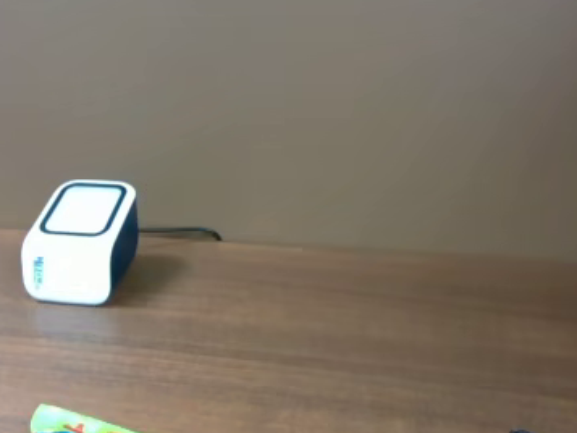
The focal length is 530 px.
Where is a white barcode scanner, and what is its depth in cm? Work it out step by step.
Position in the image: (83, 236)
Opposite edges: (27, 238), (137, 245)
Span in pixels = sqrt((137 - 27)**2 + (245 - 238)**2) = 110 px
Real span ~ 10.7 cm
Depth = focal length * real span / span in pixels = 530 * 10.7 / 110 = 51.6 cm
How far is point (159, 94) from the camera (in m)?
0.573
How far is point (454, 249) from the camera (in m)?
0.608
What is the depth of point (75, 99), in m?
0.589
